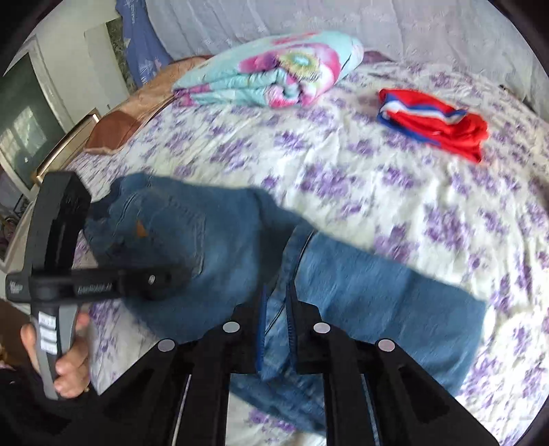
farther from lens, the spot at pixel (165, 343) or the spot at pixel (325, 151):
The spot at pixel (325, 151)
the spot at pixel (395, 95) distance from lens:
11.5 in
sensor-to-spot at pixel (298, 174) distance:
10.0 in
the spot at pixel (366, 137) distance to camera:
11.3 in
